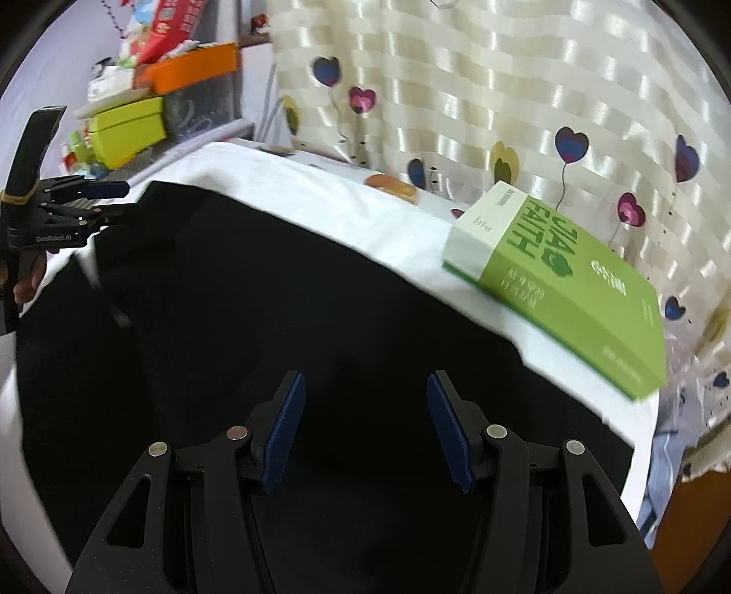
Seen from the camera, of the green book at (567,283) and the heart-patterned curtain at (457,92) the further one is the heart-patterned curtain.
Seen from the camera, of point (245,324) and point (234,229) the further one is point (234,229).
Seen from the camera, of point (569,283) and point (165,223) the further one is point (165,223).
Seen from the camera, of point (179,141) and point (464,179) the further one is point (179,141).
